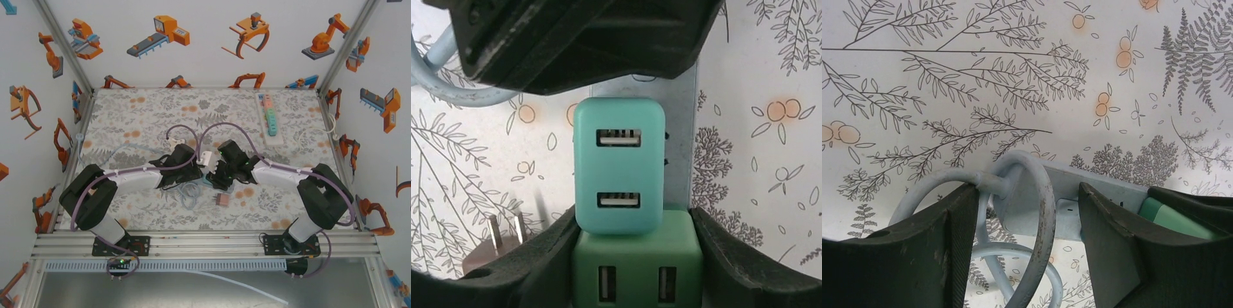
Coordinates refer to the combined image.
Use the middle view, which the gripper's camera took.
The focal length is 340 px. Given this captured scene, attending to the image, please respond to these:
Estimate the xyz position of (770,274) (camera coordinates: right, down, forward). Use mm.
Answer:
(34, 26, 71)

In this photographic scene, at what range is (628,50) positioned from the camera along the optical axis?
0.328 feet

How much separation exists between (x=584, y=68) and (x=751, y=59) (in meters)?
0.102

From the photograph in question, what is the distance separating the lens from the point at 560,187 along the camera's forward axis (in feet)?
0.574

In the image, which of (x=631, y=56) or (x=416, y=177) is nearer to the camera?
(x=631, y=56)

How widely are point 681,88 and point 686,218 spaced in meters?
0.049

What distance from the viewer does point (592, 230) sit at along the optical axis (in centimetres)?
10.2

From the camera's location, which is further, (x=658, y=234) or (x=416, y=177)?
(x=416, y=177)

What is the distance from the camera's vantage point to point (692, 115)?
0.436ft

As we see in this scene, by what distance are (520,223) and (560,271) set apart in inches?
3.58

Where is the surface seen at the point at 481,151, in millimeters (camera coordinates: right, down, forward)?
(-67, -1, 175)

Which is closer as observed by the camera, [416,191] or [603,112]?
[603,112]

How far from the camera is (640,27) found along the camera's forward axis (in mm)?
90

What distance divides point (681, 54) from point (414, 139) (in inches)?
5.51

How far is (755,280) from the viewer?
0.219ft

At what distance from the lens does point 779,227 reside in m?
0.169

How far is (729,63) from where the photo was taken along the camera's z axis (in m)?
0.159
